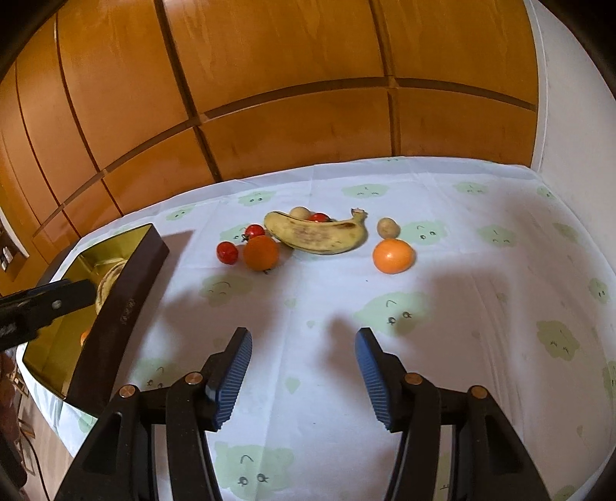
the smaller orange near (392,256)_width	3.6 centimeters
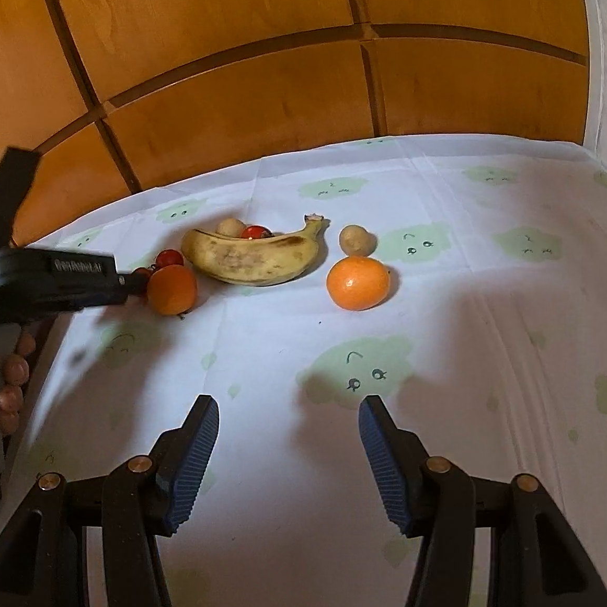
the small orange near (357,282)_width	3.9 centimeters
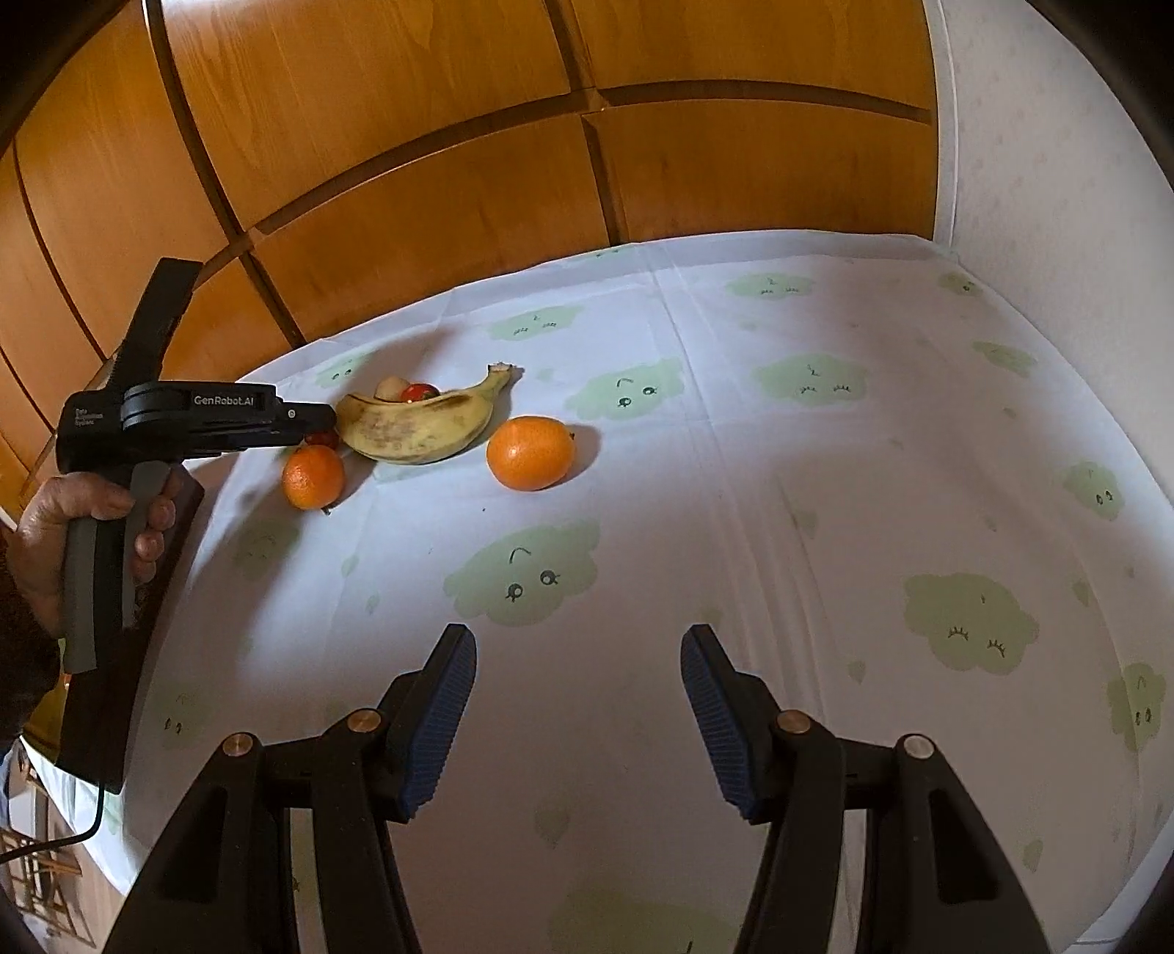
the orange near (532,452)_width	4.0 centimeters
